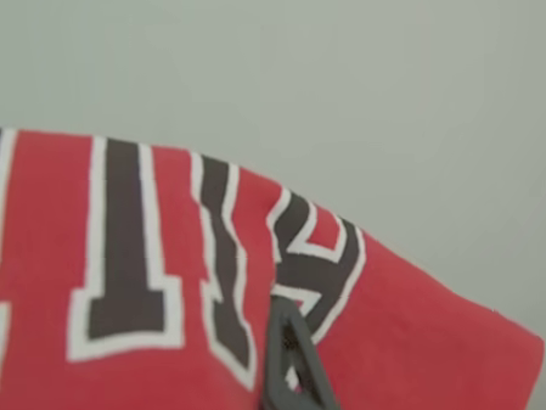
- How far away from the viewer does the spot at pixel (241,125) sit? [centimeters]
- 60.1 cm
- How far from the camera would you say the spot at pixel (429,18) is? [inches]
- 22.1 in
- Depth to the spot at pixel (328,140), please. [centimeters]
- 60.0 cm
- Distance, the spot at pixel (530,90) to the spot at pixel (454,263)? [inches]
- 7.2 in
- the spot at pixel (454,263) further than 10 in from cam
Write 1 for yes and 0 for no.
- 1
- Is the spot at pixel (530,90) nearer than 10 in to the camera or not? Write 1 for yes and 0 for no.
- 0
